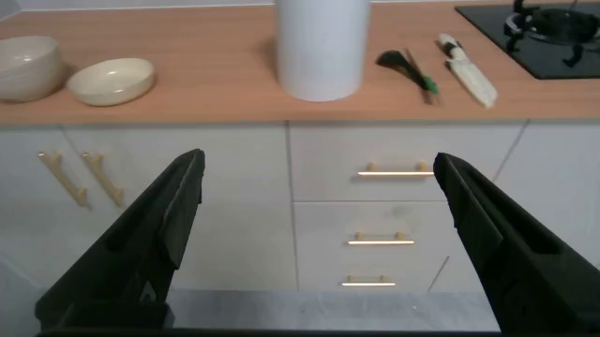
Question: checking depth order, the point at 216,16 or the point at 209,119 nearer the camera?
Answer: The point at 209,119 is closer to the camera.

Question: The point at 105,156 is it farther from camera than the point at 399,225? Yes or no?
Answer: No

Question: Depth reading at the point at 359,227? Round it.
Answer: 64 cm, roughly.

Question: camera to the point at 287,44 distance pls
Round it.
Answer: 40 cm or so.

